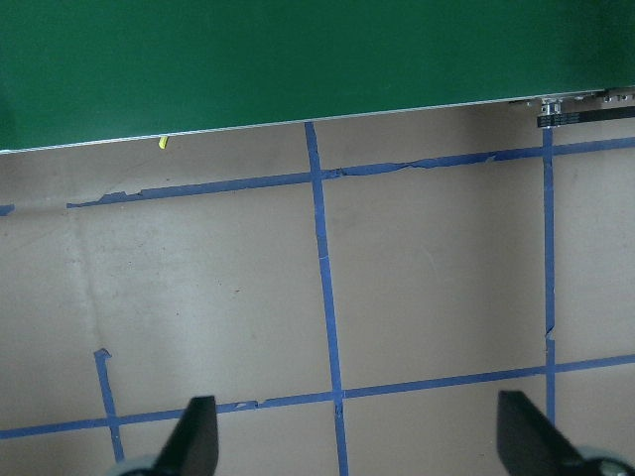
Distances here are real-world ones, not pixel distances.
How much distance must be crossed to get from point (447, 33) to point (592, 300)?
34.0 centimetres

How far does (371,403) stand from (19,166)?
0.450 meters

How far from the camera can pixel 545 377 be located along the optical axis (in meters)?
0.527

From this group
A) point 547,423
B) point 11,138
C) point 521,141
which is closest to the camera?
point 547,423

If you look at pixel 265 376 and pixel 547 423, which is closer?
pixel 547 423

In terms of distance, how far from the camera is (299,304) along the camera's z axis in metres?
0.499

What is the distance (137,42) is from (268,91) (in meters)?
0.112

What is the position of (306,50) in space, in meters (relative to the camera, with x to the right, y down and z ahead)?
(-0.013, -0.154, 0.377)

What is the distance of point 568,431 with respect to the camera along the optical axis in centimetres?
54.0

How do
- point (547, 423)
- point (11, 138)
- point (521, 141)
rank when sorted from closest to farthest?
point (547, 423)
point (11, 138)
point (521, 141)

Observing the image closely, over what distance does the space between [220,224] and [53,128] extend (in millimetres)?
172

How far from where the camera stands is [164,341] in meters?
0.499

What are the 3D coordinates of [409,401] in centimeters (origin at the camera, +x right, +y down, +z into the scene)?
(10.0, 18.7, 52.4)

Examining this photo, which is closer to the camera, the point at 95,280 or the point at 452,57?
the point at 452,57

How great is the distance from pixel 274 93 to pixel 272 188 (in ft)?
0.388

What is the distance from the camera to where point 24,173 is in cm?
46.1

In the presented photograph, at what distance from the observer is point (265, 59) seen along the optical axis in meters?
0.376

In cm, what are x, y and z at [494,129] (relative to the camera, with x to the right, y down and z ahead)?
(17.9, -11.2, 47.6)

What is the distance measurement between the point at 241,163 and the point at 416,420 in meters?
0.350

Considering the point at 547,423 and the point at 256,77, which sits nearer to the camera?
the point at 547,423

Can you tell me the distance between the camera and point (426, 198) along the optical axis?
0.485m

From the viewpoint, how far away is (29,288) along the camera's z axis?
482mm

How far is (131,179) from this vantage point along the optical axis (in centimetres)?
46.7
